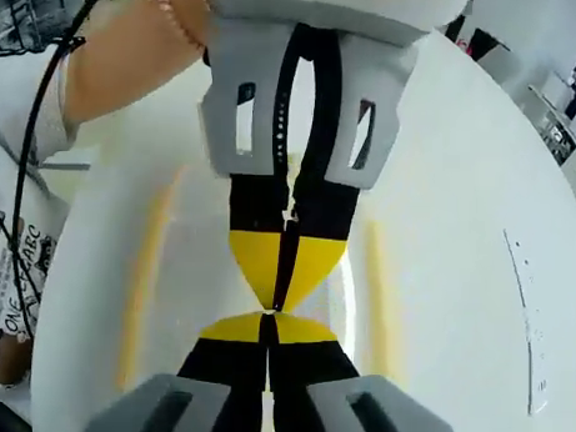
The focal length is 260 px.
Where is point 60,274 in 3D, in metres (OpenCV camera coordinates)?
(-0.228, 0.065, 0.189)

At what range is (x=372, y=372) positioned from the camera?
193 mm

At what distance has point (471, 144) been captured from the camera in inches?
23.99

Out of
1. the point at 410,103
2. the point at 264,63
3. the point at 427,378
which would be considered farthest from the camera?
the point at 410,103

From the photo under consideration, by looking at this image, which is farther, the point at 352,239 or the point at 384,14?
the point at 352,239

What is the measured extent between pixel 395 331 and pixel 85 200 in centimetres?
38.1

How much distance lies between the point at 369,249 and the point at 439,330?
0.412ft

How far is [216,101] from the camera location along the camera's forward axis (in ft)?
0.292

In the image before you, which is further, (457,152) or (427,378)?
(457,152)

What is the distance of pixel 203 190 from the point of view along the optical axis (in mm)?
306

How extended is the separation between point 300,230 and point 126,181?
28.3cm

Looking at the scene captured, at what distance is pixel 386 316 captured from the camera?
0.234 m

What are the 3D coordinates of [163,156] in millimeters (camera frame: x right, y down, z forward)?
(-176, -83, 338)

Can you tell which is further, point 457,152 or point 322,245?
point 457,152

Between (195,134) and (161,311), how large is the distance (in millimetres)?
290

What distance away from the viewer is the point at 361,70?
0.087 metres

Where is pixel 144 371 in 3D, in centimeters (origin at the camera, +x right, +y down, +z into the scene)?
(-10.9, 12.6, 15.9)

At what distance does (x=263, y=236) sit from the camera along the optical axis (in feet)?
0.364

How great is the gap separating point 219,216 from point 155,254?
82mm

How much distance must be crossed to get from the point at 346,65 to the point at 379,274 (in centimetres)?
23.1

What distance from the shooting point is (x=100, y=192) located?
272 mm

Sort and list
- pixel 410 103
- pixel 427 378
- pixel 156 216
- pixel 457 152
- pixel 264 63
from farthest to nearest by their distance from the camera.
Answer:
1. pixel 410 103
2. pixel 457 152
3. pixel 156 216
4. pixel 427 378
5. pixel 264 63

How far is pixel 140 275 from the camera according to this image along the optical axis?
8.51 inches
